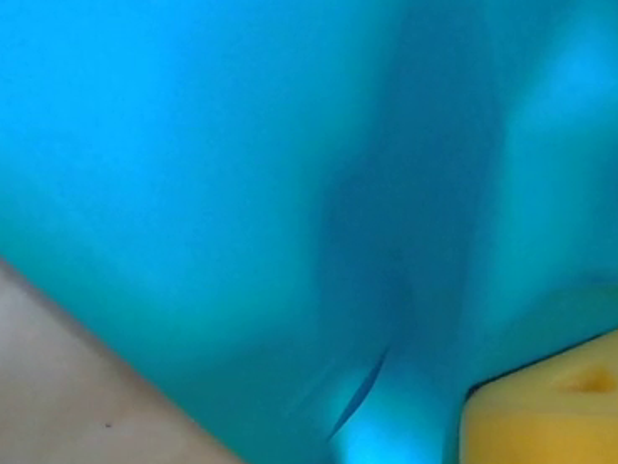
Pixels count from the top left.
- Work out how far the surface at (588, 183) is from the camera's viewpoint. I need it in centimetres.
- I'd say 6.6 centimetres.
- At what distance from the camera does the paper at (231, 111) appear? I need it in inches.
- The depth is 2.8 inches.
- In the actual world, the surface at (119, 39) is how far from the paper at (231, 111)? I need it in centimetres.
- About 1.4 centimetres, straight-line.
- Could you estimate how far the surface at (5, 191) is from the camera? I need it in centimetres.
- 6.0 centimetres.
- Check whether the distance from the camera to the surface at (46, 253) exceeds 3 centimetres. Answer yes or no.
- yes
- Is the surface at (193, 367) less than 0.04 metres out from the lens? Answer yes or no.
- no
